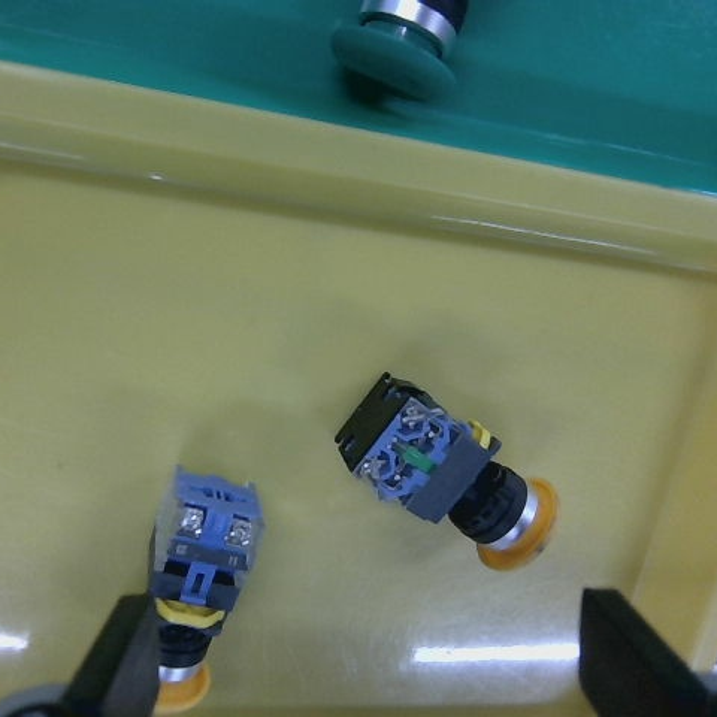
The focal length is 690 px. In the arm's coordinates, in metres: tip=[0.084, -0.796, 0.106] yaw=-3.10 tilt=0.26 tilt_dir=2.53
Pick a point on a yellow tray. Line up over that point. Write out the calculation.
Yellow tray: pixel (103, 284)
Where the gripper would land: (292, 457)
Error right in the image ≈ -0.060 m
Error up in the image ≈ 0.067 m
Image right, in the arm's axes = (cos(yaw), sin(yaw)) = (cos(-3.10), sin(-3.10)) = (-0.999, -0.042)
Image up, in the arm's axes = (-sin(yaw), cos(yaw)) = (0.042, -0.999)
Move = error right * image right + error up * image up = -0.060 * (-0.999, -0.042) + 0.067 * (0.042, -0.999) = (0.063, -0.064) m
New position = tip + move = (0.084, -0.796) + (0.063, -0.064) = (0.147, -0.860) m
Length of the move = sqrt(0.063^2 + (-0.064)^2) = 0.090 m
Lined up already (within 0.02 m)? 0.090 >= 0.02, so no
